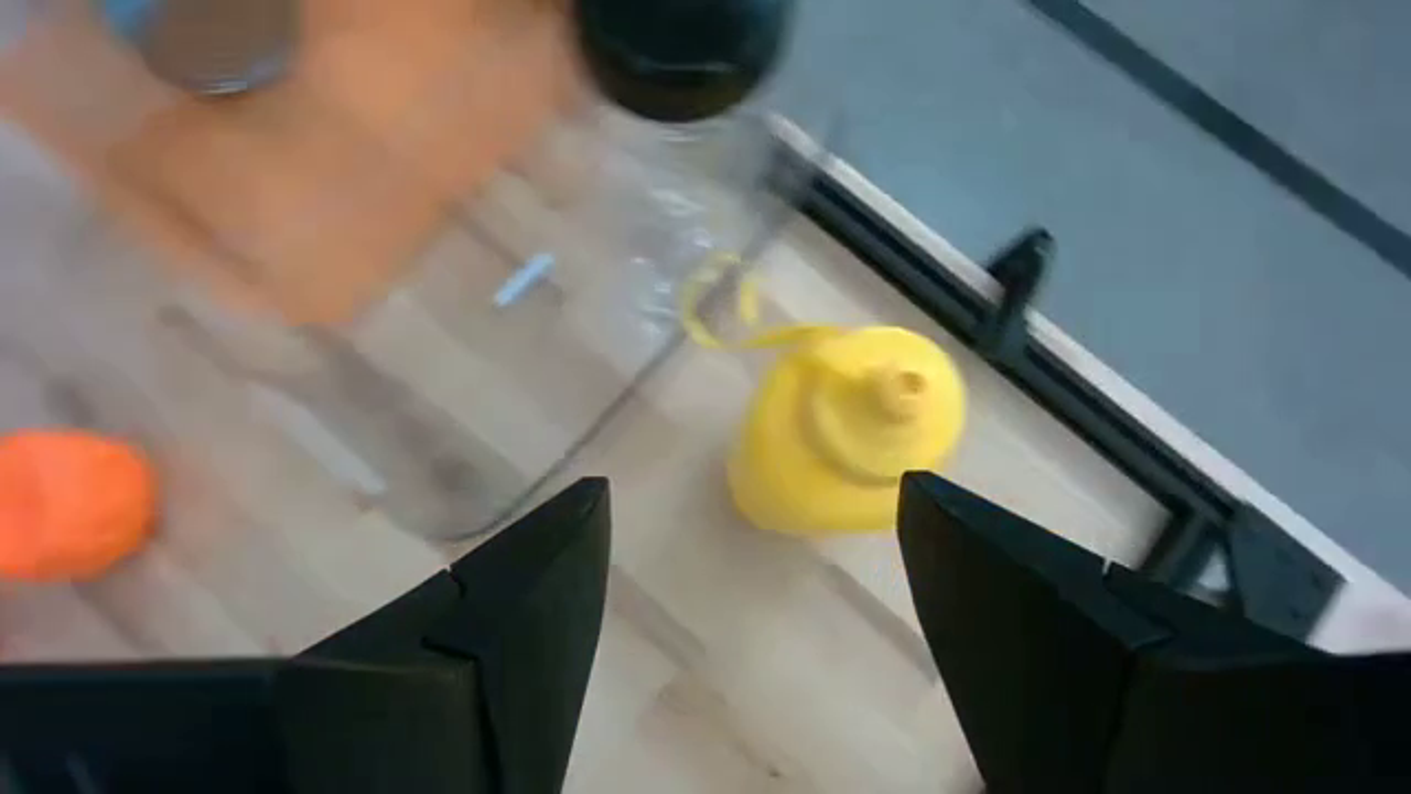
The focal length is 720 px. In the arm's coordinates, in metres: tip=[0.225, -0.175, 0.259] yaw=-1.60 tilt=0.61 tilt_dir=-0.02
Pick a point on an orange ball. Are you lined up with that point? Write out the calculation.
Orange ball: at (76, 477)
Going straight down, the gripper lands at: (723, 558)
Error right in the picture ≈ -0.293 m
Error up in the picture ≈ 0.031 m
Picture right, in the arm's axes = (cos(yaw), sin(yaw)) = (cos(-1.60), sin(-1.60)) = (-0.029, -1.000)
Picture up, in the arm's axes = (-sin(yaw), cos(yaw)) = (1.000, -0.029)
Move = error right × picture right + error up × picture up = -0.293 × (-0.029, -1.000) + 0.031 × (1.000, -0.029) = (0.039, 0.292) m
New position = tip + move = (0.225, -0.175) + (0.039, 0.292) = (0.264, 0.117) m
Distance to move = √(0.039² + 0.292²) = 0.295 m
Lined up (within 0.02 m)? 0.295 ≥ 0.02, so no
